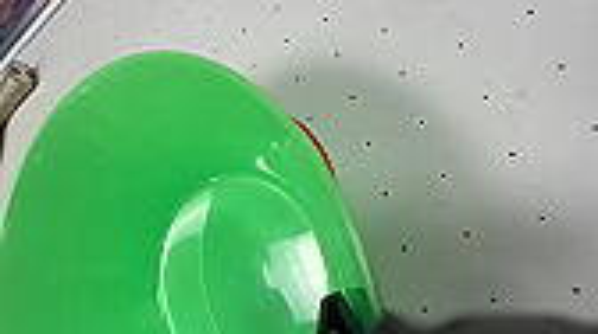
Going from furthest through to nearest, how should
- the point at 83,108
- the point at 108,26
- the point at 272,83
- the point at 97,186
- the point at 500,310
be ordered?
the point at 108,26 > the point at 272,83 > the point at 97,186 > the point at 83,108 > the point at 500,310

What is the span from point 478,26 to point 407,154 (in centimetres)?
5.9

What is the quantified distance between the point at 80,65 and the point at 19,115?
0.128 metres

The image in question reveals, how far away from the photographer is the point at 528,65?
120 millimetres

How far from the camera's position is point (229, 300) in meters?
0.166

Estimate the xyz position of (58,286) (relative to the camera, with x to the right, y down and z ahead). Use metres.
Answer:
(-0.114, 0.057, 0.153)

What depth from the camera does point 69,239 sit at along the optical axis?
0.510 feet

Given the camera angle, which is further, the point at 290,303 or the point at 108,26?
the point at 108,26

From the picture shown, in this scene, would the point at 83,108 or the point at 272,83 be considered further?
the point at 272,83

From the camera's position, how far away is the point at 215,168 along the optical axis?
0.167m

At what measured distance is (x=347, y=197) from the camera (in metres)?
0.153

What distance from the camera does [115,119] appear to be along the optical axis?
0.142 meters

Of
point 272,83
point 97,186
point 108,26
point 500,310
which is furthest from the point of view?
point 108,26

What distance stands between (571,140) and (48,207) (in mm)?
215

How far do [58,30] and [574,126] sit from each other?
17.14 inches

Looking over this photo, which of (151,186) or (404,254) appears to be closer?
(404,254)

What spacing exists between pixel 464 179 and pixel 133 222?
0.530 ft

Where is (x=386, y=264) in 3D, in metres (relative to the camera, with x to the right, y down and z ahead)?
(0.038, 0.042, 0.138)

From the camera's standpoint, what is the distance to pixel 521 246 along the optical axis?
115 mm

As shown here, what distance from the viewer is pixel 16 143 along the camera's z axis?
0.358 m

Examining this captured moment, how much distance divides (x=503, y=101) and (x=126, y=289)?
0.199 meters

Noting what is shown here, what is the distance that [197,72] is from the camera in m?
0.113

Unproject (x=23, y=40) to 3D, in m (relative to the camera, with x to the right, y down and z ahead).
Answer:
(-0.326, -0.150, 0.381)
